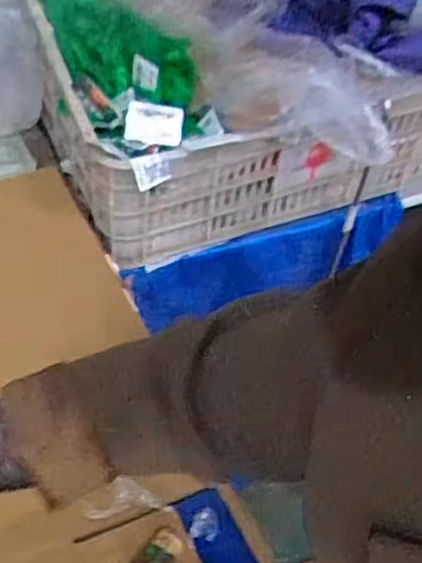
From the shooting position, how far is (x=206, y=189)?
90.3 cm

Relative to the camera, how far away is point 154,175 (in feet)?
2.696

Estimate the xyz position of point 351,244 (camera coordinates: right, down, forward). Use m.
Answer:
(0.203, -0.051, 1.057)

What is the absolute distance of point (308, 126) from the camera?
0.831 metres

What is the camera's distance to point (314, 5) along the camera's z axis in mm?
924

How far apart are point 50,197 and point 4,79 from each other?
247mm

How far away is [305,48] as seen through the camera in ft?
2.672

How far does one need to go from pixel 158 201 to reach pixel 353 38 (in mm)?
285

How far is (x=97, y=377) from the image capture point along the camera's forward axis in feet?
1.486

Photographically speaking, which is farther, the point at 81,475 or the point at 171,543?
the point at 171,543

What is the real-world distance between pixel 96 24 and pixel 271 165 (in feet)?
0.949

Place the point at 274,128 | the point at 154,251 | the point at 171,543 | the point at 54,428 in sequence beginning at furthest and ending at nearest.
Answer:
the point at 154,251
the point at 274,128
the point at 171,543
the point at 54,428

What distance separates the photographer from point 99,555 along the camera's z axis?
589 millimetres

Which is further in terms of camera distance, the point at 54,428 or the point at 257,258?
the point at 257,258

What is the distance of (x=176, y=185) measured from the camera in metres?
0.873

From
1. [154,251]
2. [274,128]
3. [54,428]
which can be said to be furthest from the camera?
[154,251]

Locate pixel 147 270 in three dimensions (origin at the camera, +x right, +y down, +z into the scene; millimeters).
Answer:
(-87, -13, 959)

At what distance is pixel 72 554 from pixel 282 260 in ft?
1.863

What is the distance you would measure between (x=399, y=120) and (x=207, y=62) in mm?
272

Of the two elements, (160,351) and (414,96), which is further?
(414,96)

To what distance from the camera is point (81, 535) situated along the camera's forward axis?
0.600 metres

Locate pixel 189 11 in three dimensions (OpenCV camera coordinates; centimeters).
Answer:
(-2.9, -33.3, 92.3)

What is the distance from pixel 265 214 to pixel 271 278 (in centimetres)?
9.9
